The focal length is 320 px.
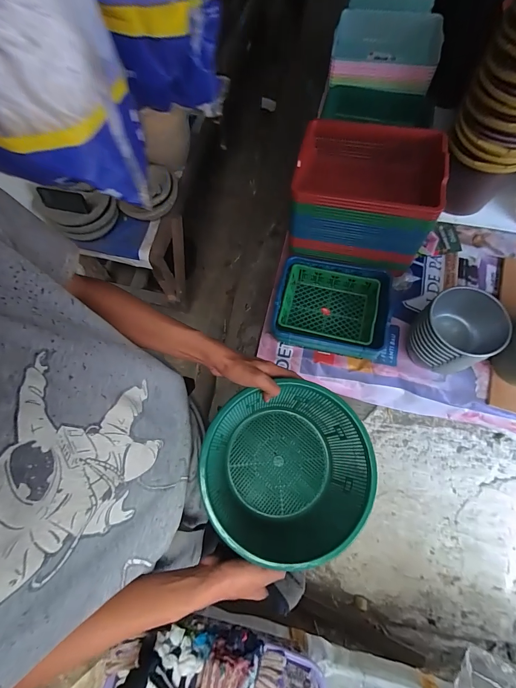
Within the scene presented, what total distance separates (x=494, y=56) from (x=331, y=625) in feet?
5.675

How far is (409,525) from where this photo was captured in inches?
48.38

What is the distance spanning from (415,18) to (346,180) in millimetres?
552

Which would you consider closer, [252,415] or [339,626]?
[252,415]

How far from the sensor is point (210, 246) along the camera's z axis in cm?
165.3

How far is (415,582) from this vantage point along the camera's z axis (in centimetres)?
115.3

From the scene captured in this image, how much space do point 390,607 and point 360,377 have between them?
83.0 cm

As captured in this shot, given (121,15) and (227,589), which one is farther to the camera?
(227,589)

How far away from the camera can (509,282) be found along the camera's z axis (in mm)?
1098

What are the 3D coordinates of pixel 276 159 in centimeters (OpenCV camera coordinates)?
(9.8, -98.1, 171.7)

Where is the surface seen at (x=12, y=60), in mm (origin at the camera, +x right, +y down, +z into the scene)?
(-95, -110, 125)

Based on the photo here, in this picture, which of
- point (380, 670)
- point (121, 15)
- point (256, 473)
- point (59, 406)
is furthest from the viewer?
point (380, 670)

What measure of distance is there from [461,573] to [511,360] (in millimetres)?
816

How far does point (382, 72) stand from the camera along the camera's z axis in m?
1.001

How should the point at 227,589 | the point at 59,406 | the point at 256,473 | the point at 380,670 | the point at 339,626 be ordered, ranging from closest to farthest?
the point at 59,406, the point at 227,589, the point at 256,473, the point at 380,670, the point at 339,626

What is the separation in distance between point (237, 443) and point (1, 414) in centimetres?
40.9

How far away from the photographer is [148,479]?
1.320 feet

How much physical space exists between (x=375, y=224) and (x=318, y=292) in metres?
0.279

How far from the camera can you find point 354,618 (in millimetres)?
1128

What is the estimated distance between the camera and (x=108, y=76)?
14.7 centimetres

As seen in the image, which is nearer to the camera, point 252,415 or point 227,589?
point 227,589

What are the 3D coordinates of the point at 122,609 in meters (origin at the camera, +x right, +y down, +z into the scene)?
(-0.163, 0.320, 0.390)

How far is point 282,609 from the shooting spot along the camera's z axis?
0.466m
